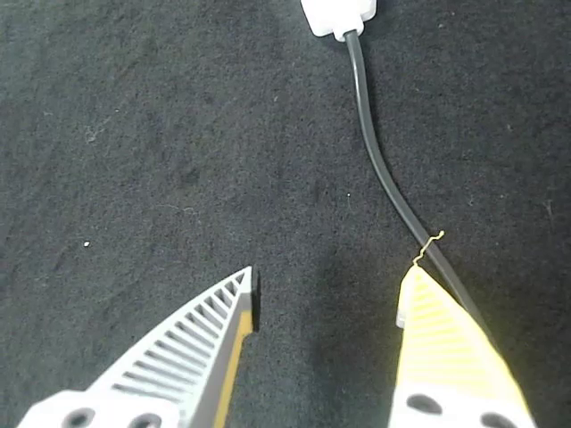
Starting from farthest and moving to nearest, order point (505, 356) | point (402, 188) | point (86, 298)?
1. point (86, 298)
2. point (402, 188)
3. point (505, 356)

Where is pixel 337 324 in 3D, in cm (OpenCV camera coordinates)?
(2.3, 4.2, 15.0)

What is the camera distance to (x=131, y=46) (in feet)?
0.674

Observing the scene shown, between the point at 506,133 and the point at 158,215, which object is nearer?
the point at 506,133

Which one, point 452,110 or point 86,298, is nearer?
point 452,110

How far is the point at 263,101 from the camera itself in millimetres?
180

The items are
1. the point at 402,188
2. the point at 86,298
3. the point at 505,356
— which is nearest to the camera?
the point at 505,356

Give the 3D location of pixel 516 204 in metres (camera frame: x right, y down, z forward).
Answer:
(0.085, -0.002, 0.145)

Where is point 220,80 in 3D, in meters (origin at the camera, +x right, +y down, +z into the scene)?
(-0.026, -0.060, 0.188)

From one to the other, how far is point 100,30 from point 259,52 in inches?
3.58

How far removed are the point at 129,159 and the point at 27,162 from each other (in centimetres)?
5.8

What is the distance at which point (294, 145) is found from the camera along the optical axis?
171 mm

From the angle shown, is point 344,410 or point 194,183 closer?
point 344,410

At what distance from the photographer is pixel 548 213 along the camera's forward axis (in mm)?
142

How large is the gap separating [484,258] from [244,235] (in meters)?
0.090

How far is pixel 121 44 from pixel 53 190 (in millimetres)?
81

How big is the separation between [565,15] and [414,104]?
2.64 inches

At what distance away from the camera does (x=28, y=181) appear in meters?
0.202

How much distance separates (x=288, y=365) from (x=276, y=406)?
15 millimetres

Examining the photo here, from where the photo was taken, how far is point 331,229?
0.159 metres

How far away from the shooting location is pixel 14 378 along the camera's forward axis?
178mm

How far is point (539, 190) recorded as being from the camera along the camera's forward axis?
0.144 metres

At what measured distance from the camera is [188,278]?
0.555 ft
